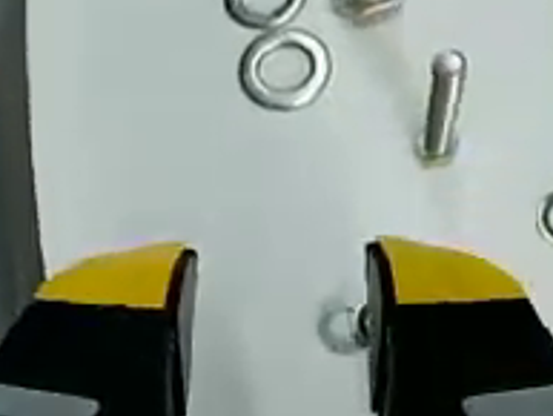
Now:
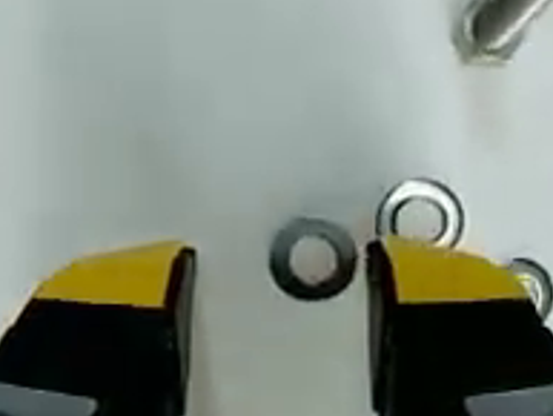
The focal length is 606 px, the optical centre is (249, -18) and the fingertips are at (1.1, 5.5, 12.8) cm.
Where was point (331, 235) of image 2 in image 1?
[354, 307]
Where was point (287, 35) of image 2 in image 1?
[304, 174]
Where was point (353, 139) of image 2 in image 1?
[356, 231]
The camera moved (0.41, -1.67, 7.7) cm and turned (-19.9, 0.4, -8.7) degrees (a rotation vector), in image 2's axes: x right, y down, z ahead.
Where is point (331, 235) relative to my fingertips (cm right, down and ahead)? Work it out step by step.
In image 1: (354, 307)
Lens distortion: too large to triangulate
Depth ≈ 12.6 cm
Right of the camera ≈ 1.8 cm
Down from the camera ≈ 5.7 cm
Offset = (right, down, depth) − fingertips = (1.8, 5.7, 12.6) − (1.1, 5.5, 12.8) = (0.7, 0.2, -0.2) cm
Between the fingers? yes
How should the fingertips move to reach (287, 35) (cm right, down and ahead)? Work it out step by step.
In image 1: (304, 174)
Lens distortion: too large to triangulate
Depth ≈ 14.4 cm
Right of the camera = (x − centre x) × depth ÷ focal length = (287 − 249) × 14.4 ÷ 606 = 0.9 cm
Down from the camera = (y − centre y) × depth ÷ focal length = (35 − (-18)) × 14.4 ÷ 606 = 1.3 cm
Offset = (right, down, depth) − fingertips = (0.9, 1.3, 14.4) − (1.1, 5.5, 12.8) = (-0.2, -4.2, 1.6) cm
Between the fingers? no
